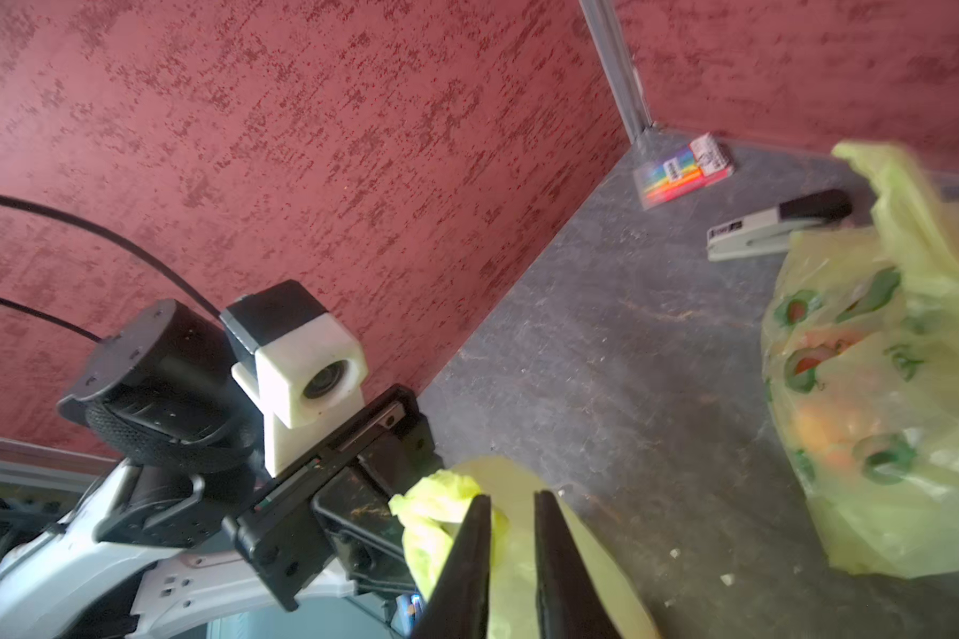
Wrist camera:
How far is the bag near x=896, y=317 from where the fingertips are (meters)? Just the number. 0.300
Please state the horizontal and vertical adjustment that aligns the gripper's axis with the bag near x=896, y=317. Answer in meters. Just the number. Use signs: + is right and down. (0.258, 0.022)
